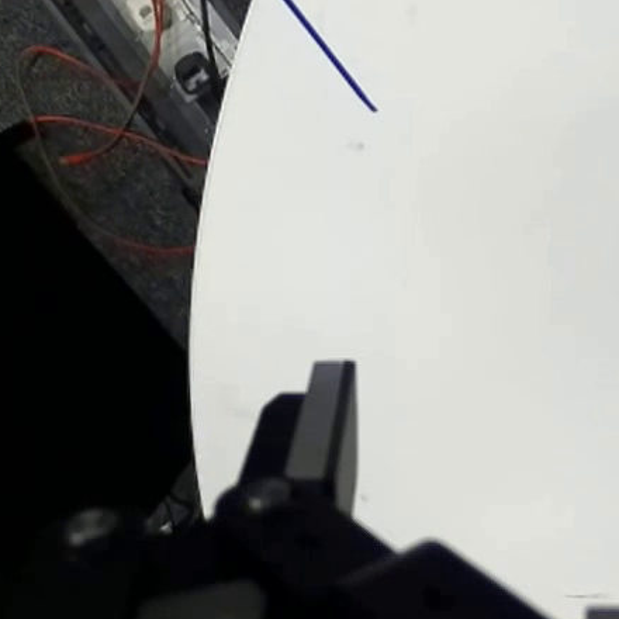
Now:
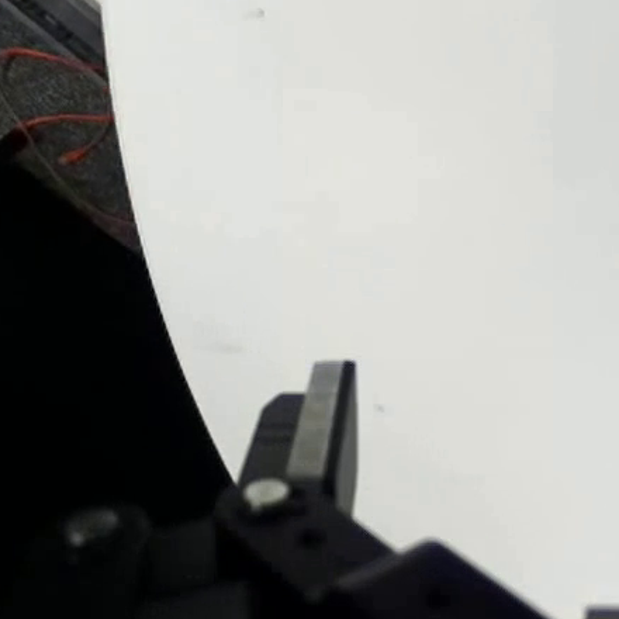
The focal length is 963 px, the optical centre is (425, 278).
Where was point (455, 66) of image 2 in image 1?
[515, 231]
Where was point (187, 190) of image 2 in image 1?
[248, 272]
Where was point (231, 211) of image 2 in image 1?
[282, 299]
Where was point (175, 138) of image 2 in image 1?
[251, 227]
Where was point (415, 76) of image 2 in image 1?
[479, 230]
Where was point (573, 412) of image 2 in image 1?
[536, 541]
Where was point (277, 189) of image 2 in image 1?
[330, 291]
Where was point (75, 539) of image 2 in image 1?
on the gripper
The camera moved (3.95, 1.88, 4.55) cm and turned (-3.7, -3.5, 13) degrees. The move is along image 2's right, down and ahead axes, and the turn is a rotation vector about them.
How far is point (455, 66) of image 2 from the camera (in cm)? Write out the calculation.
Same point in image 1: (515, 231)
Lens distortion: small
With the camera's turn undone = (515, 231) rotated by (3.7, 3.5, -13) degrees = (555, 142)
Shift in x = 555 - 455 = 100 px
Pixels from centre = 555 - 425 = 130 px
Depth = (focal length * move right - pixels from centre * move ahead) / shift = (963 * 3.95 - 130 * 4.55) / 100 = (3803.85 - 591.5) / 100 = 3212.35 / 100 = 32.1 cm
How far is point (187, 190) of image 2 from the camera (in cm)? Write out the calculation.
Same point in image 1: (248, 272)
Lens distortion: small
With the camera's turn undone = (248, 272) rotated by (3.7, 3.5, -13) degrees = (304, 244)
Shift in x = 304 - 187 = 117 px
Pixels from centre = 304 - 425 = -121 px
Depth = (focal length * move right - pixels from centre * move ahead) / shift = (963 * 3.95 - (-121) * 4.55) / 117 = (3803.85 - (-550.55)) / 117 = 4354.4 / 117 = 37.2 cm
